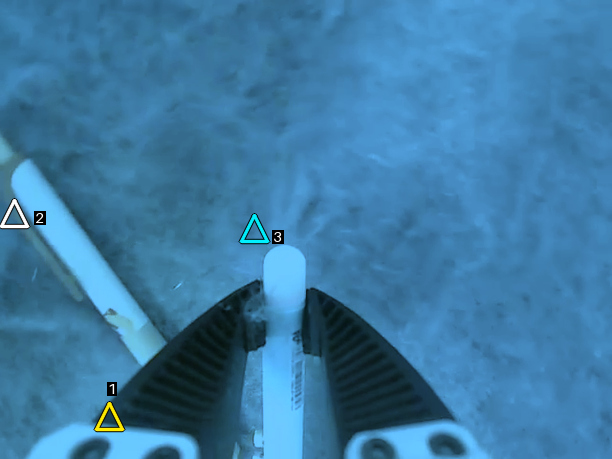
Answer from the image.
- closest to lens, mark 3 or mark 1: mark 1
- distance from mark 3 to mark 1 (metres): 0.08
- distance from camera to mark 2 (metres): 0.14
